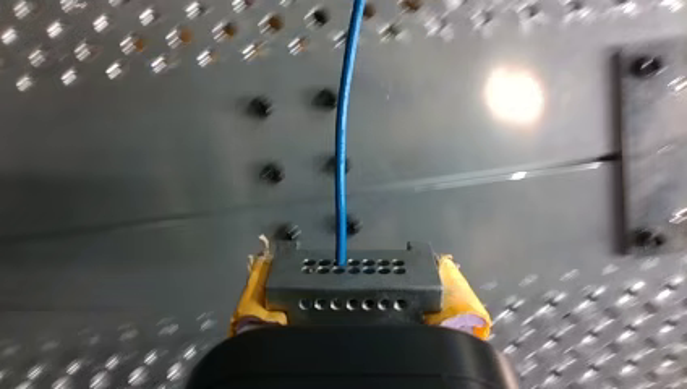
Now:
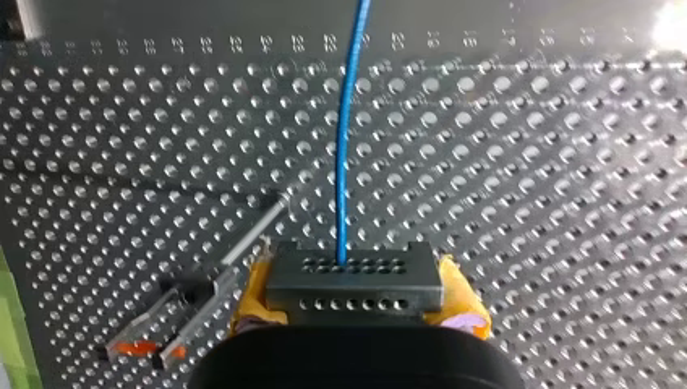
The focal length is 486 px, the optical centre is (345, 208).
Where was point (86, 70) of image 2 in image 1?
out of view
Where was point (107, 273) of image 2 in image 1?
out of view
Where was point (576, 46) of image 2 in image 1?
[159, 342]
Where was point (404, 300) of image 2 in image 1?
moved
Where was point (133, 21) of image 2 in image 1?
out of view
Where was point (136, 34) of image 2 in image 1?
out of view
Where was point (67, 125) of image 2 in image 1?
out of view
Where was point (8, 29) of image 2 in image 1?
out of view
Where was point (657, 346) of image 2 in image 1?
out of view
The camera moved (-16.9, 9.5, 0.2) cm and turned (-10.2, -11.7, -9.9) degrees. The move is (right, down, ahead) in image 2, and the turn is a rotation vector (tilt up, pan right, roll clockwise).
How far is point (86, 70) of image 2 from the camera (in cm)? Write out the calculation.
In image 1: out of view, so can't triangulate
Depth ≈ 33.4 cm
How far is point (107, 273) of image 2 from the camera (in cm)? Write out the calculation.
In image 1: out of view, so can't triangulate
Depth ≈ 39.9 cm
